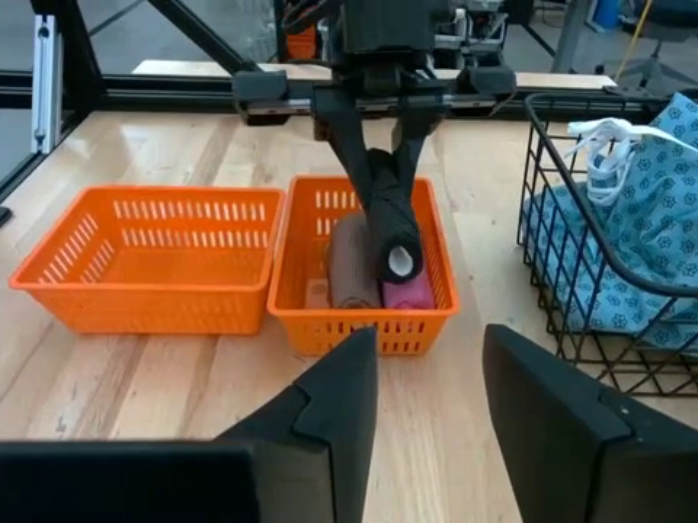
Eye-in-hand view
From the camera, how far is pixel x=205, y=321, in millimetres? 320 millimetres
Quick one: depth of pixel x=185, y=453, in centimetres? 3.6 centimetres
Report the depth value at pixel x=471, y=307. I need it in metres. 0.351 metres
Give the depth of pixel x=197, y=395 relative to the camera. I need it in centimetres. 29.6 centimetres
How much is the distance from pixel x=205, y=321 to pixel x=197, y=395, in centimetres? 5.0 centimetres
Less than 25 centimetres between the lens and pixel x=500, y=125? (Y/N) N
